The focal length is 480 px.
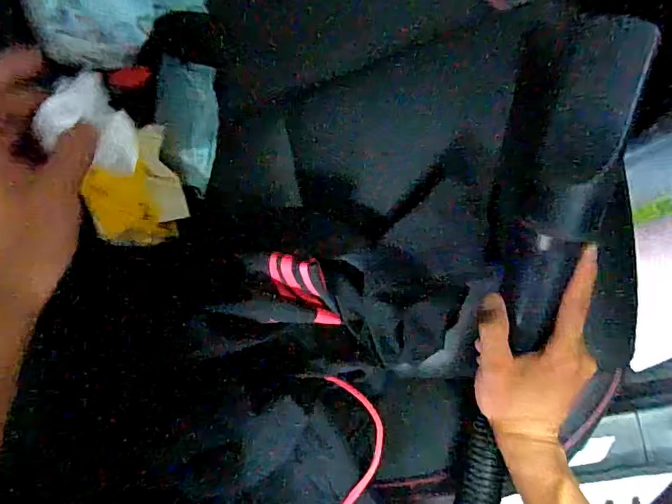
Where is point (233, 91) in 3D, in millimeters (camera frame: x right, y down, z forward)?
(-106, -165, 495)

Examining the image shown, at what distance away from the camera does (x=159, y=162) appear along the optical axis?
49.4 centimetres

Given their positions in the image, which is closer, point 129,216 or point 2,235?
point 2,235

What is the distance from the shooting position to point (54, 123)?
289 millimetres

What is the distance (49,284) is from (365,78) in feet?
1.07

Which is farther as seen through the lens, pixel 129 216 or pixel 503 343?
pixel 129 216

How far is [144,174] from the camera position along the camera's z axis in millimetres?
481

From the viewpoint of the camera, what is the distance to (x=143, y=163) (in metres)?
0.48

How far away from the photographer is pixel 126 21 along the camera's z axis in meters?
0.46

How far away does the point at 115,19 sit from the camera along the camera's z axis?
45.5cm

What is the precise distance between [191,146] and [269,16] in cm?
15.2

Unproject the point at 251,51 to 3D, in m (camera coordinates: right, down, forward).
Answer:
(-0.085, -0.203, 0.485)

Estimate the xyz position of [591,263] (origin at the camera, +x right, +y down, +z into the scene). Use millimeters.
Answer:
(187, 8, 355)

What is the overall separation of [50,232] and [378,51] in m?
0.32

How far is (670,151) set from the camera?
650 millimetres

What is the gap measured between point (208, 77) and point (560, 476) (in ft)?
1.53

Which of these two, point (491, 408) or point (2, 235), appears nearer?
point (2, 235)

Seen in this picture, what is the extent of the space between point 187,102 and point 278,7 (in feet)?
0.43

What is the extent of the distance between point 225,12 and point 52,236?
30.1 centimetres

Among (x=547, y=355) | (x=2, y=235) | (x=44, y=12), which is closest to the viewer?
(x=2, y=235)

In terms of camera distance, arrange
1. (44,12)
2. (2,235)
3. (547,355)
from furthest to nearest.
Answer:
1. (44,12)
2. (547,355)
3. (2,235)

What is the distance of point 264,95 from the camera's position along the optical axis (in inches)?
19.49

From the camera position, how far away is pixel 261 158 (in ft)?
1.65
